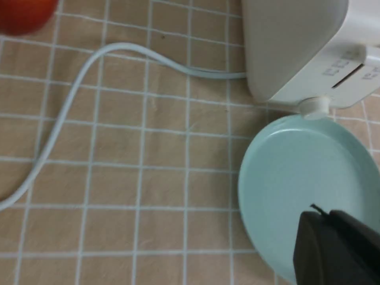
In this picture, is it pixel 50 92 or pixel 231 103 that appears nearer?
pixel 50 92

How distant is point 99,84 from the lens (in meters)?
0.36

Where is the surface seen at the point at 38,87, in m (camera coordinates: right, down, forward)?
(-0.144, -0.052, 0.338)

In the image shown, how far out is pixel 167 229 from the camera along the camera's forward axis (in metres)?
0.34

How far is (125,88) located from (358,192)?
0.956ft

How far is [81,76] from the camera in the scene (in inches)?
13.95

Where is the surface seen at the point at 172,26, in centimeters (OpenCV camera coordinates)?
(-2.0, -13.6, 42.0)

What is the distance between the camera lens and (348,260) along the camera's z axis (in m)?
0.09

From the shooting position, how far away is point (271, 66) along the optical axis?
361 millimetres

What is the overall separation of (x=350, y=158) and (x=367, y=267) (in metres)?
0.38

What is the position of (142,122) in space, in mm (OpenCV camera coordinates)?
(-49, -20, 369)

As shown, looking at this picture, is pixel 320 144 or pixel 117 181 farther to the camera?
pixel 320 144

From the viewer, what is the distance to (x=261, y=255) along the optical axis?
362mm

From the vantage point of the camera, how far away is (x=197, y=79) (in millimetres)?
409

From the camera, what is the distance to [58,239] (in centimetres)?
30.4

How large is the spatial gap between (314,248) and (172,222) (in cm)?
26.2

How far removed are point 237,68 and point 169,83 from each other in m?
0.10

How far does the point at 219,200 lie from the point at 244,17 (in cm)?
21.6

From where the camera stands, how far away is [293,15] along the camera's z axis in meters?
0.33

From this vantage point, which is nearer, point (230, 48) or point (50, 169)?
point (50, 169)

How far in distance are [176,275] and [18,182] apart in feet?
0.54
